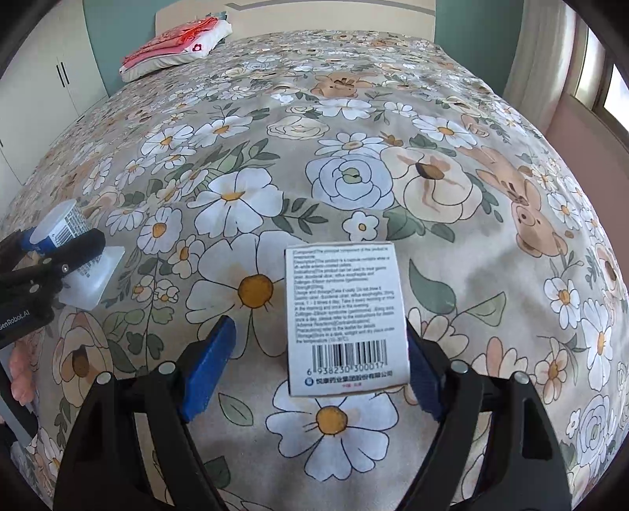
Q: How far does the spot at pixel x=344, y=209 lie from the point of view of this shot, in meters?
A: I'd say 0.155 m.
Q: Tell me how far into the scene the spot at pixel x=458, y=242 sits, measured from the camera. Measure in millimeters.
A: Somewhere near 139 mm.
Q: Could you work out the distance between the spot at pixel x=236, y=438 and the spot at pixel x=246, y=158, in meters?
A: 0.206 m or so.
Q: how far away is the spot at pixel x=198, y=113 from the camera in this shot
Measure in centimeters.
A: Looks like 29.1 cm.
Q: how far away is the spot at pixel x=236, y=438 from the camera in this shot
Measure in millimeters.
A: That's 89 mm.
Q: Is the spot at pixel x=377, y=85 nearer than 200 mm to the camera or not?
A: no
